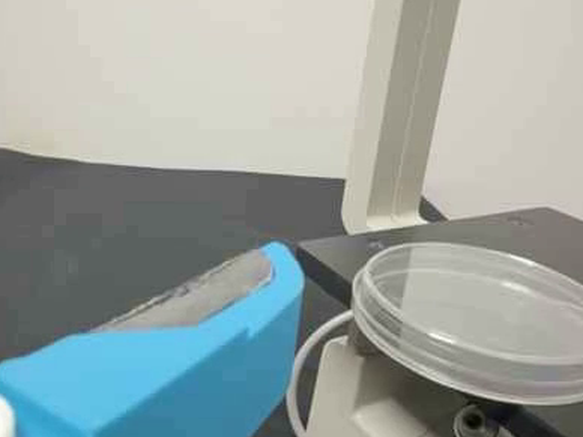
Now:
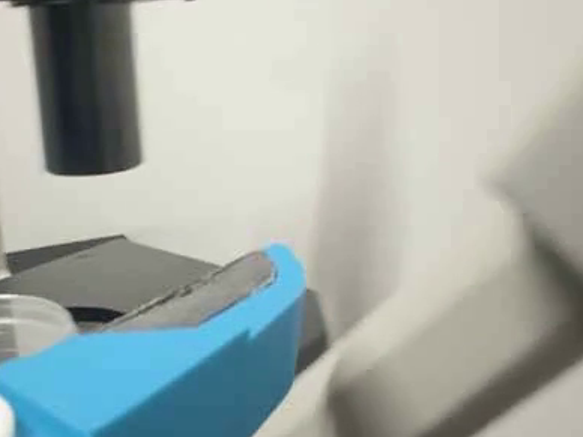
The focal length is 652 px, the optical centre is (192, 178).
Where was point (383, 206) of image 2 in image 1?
out of view
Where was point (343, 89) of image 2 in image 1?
out of view
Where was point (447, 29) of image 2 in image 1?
out of view
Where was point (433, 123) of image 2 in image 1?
out of view
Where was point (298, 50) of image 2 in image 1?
out of view
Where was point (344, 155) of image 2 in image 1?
out of view
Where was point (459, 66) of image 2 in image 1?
out of view
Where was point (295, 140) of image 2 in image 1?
out of view
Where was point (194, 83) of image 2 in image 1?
out of view
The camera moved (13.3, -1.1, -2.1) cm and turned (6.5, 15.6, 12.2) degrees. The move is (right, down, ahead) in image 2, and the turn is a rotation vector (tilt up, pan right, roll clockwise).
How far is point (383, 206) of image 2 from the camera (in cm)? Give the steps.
Same point in image 1: out of view, so can't triangulate
Depth ≈ 41.4 cm
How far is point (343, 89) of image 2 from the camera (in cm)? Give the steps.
Same point in image 1: out of view, so can't triangulate
Depth ≈ 42.1 cm
